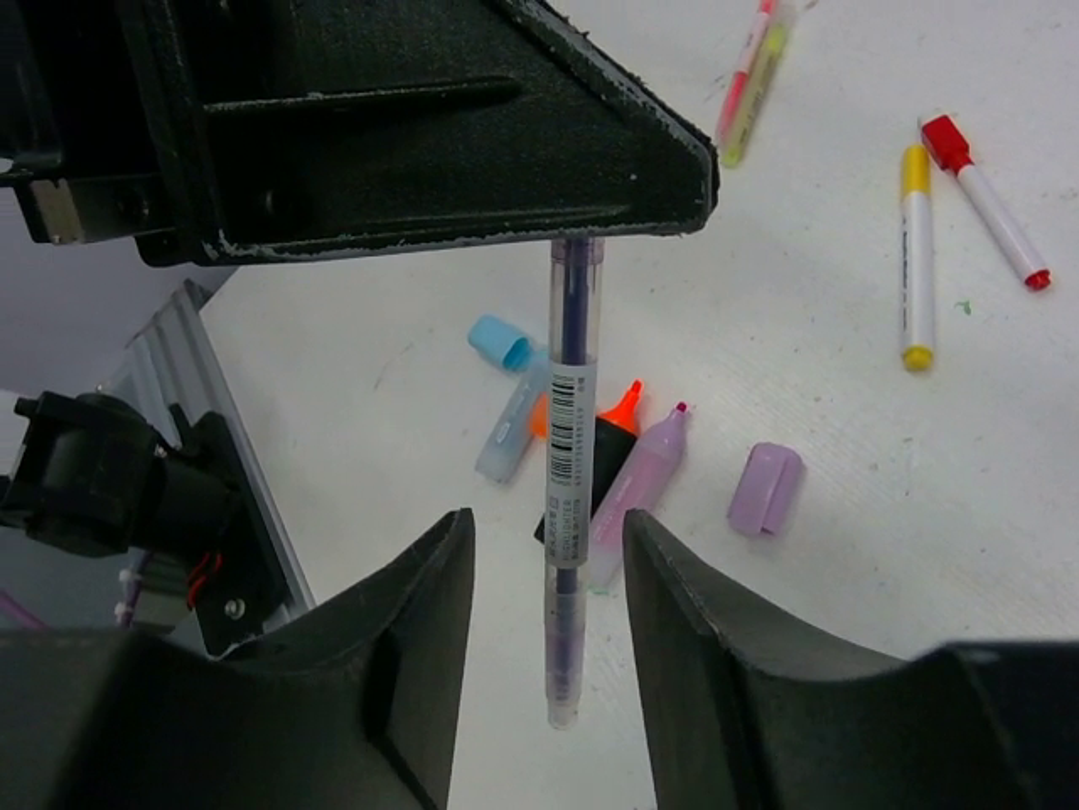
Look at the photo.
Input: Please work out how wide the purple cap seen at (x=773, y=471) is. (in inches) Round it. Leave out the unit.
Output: 1
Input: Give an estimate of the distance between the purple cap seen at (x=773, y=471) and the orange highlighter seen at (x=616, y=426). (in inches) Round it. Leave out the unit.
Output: 3
